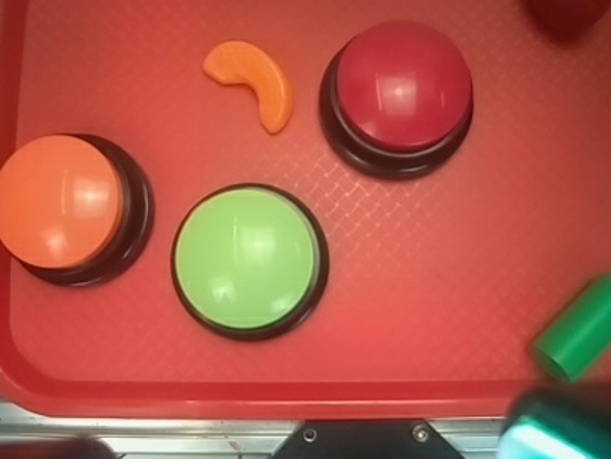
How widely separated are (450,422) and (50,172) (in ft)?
0.830

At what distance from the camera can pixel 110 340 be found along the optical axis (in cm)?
27.9

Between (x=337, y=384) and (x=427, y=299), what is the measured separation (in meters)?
0.070

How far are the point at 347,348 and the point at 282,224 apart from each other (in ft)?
0.263

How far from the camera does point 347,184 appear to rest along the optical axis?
0.954 ft

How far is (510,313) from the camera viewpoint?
0.276m

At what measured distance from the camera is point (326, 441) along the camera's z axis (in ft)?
0.839

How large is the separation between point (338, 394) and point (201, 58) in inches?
8.30

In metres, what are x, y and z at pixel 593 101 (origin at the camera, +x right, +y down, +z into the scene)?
(0.173, -0.078, 0.296)

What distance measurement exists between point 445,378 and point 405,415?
3.4cm

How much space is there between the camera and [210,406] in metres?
0.260

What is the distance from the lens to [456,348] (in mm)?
274

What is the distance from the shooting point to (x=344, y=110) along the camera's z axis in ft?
0.888

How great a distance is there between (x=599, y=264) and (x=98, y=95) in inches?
12.24

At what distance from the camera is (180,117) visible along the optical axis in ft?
0.984

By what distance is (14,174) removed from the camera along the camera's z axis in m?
0.261

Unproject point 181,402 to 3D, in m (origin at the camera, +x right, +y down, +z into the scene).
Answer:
(-0.067, 0.092, 0.261)

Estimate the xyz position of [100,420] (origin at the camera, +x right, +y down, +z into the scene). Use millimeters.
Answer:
(-117, 107, 272)
